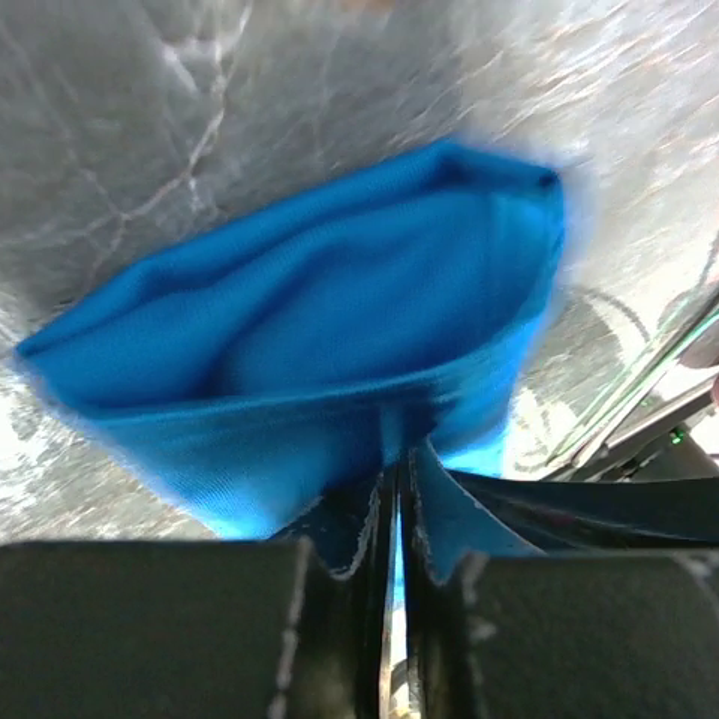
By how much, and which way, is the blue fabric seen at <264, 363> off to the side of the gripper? About 2.1 cm left, I think.
